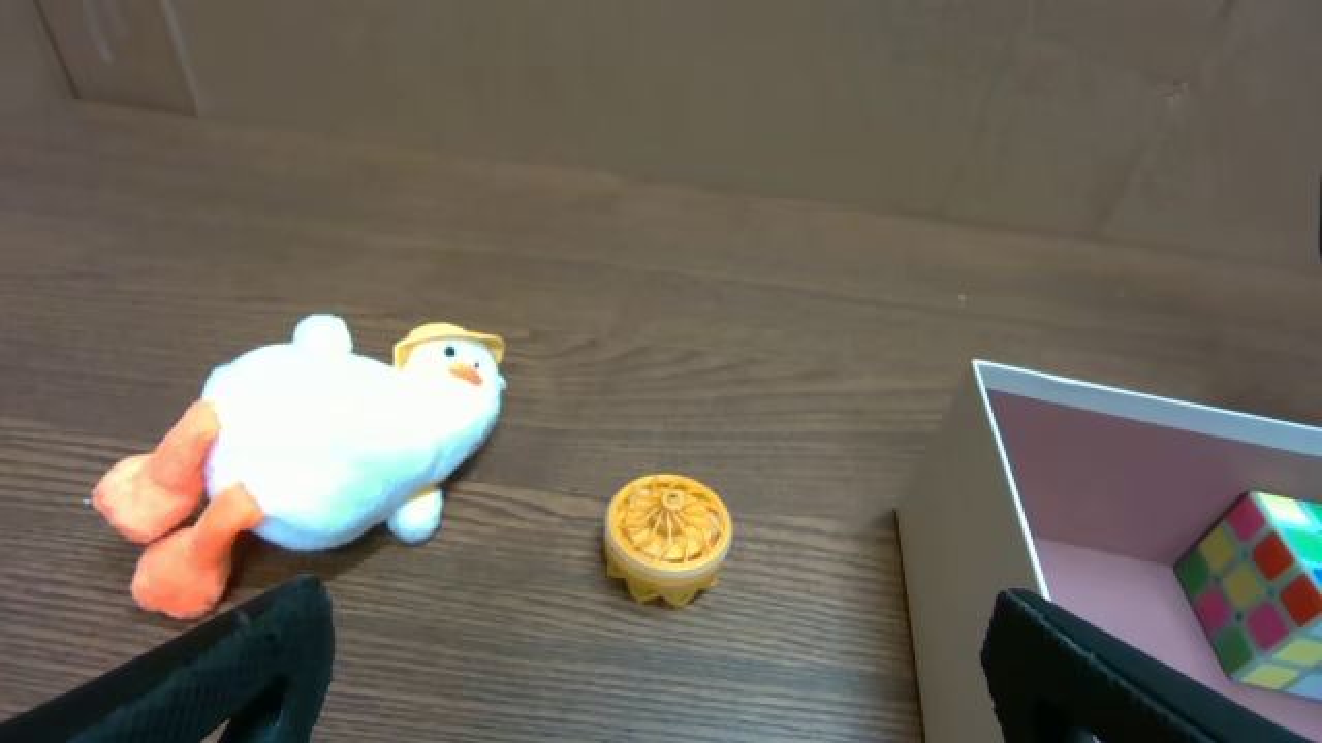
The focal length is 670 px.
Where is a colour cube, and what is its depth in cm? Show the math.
Location: (1250, 568)
Endpoints: (1248, 494), (1248, 684)
Size in the image = 684 - 494 = 190 px
Real size: about 7.5 cm
Distance = focal length * real size / size in the image = 670 * 7.5 / 190 = 26.4 cm
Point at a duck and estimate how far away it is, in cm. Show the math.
Location: (323, 436)
Endpoints: (272, 346), (340, 545)
Size in the image = sqrt((340 - 272)^2 + (545 - 346)^2) = 210 px
Real size: about 7.9 cm
Distance = focal length * real size / size in the image = 670 * 7.9 / 210 = 25.2 cm
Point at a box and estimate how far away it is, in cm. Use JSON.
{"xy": [1081, 475], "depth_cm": 29.1}
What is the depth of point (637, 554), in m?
0.258
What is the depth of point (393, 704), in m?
0.227
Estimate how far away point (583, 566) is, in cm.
27.9
